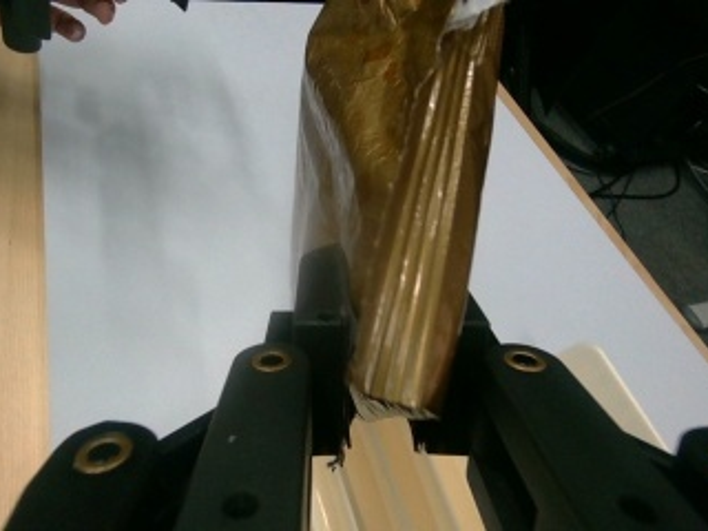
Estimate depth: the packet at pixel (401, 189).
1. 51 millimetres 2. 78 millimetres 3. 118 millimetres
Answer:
2
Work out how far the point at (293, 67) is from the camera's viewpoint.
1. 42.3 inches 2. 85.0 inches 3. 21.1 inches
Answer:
3
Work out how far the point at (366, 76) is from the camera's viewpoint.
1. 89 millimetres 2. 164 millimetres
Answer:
1
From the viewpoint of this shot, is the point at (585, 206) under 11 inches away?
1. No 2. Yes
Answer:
1
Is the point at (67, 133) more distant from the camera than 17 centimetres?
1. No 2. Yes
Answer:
2
